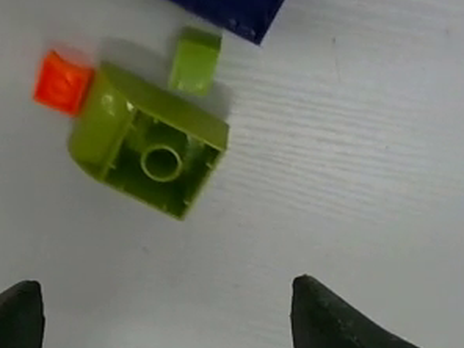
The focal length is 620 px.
A curtain drawn sideways across the camera's view hides the larger lime-green curved brick located at column 145, row 141 sooner than the smaller orange-red lego located at column 65, row 82. Was it drawn from the right or left?
=> right
If paint floods the photo upward from the bottom, does the smaller orange-red lego located at column 65, row 82 stay clear of it longer than the larger lime-green curved brick located at column 145, row 141?
=> yes
For a close-range photo scan at the same distance, which of the smaller orange-red lego located at column 65, row 82 or the larger lime-green curved brick located at column 145, row 141 would take fewer shots to cover completely?
=> the smaller orange-red lego
Suppose the robot picks up the smaller orange-red lego located at column 65, row 82, then the larger lime-green curved brick located at column 145, row 141. Which way does its hand move between the picks, right or left?
=> right
Would a photo of the larger lime-green curved brick located at column 145, row 141 taken from the same distance as one of the small square lime-green brick located at column 196, row 55 show it smaller?
=> no
